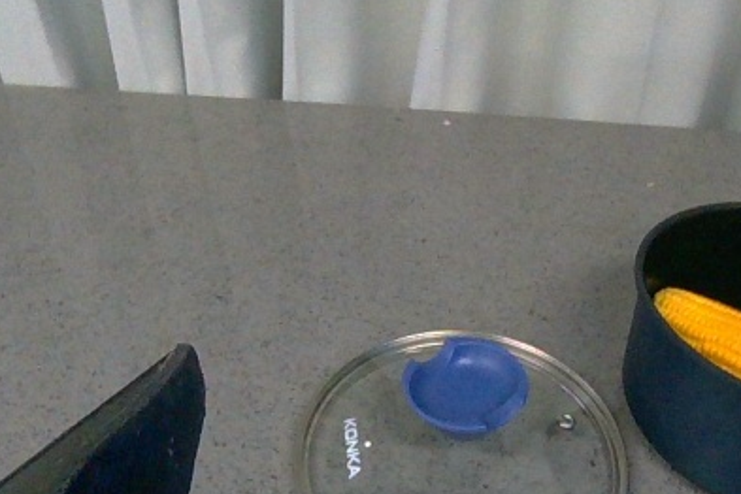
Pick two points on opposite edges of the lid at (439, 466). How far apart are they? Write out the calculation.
Real span ≈ 16.4 cm
Endpoints: (301, 453), (625, 485)
Span in pixels = sqrt((625 - 301)^2 + (485 - 453)^2) = 326 px
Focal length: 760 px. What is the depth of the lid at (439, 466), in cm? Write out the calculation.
Depth = focal length * real span / span in pixels = 760 * 16.4 / 326 = 38.2 cm
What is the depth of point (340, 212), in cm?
58.9
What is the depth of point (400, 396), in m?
0.421
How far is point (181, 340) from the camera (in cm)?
45.9
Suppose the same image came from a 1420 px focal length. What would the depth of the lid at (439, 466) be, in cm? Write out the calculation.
Depth = focal length * real span / span in pixels = 1420 * 16.4 / 326 = 71.4 cm
